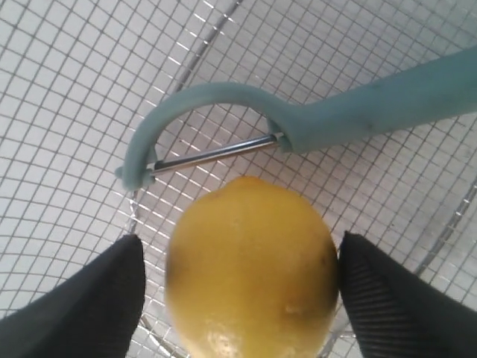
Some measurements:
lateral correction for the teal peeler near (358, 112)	right
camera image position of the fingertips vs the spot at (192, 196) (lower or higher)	lower
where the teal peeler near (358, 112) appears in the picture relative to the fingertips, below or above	above
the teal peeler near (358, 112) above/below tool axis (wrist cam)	43 millimeters up
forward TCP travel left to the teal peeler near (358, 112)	28 millimeters
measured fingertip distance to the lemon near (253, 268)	20 millimeters
